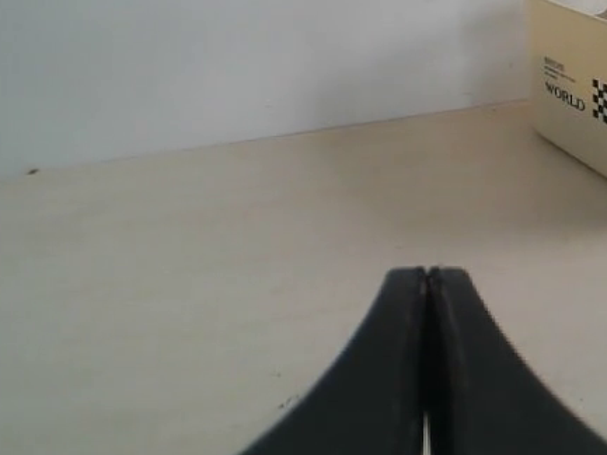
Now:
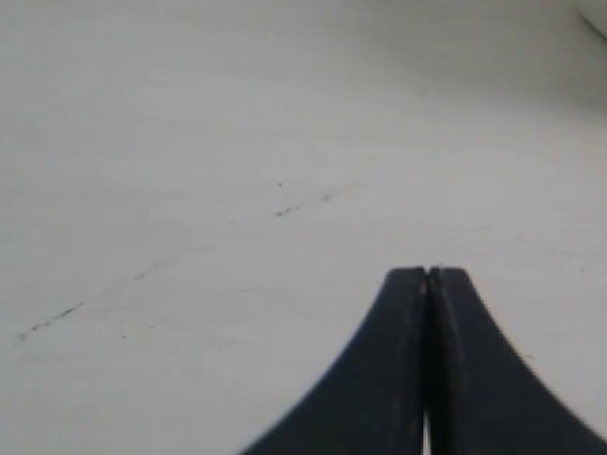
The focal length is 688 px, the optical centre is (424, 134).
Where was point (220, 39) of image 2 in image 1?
[205, 235]
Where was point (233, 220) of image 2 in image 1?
[236, 420]
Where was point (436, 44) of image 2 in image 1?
[407, 192]
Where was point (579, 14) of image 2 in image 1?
[536, 133]
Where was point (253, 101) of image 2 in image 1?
[241, 291]
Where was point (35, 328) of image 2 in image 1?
out of view
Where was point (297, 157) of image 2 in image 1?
[290, 339]
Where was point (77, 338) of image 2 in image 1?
out of view
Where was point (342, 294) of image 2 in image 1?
out of view
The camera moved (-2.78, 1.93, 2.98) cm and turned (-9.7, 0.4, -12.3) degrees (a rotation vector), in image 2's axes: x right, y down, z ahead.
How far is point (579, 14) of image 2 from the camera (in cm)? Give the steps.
In image 1: (536, 133)
Lens distortion: small
Without the rotation = (536, 133) rotated by (9.7, -0.4, 12.3) degrees = (543, 40)
Shift in x = 543 - 579 = -36 px
Pixels from centre = 543 - 424 = 119 px
Depth = (focal length · move right - pixels from centre · move ahead) / shift = (688 · (-2.78) - 119 · 2.98) / (-36) = (-1912.64 - 354.62) / (-36) = -2267.26 / (-36) = 63.0 cm
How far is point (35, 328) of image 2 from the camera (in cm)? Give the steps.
In image 1: out of view, so can't triangulate
Depth ≈ 30.1 cm
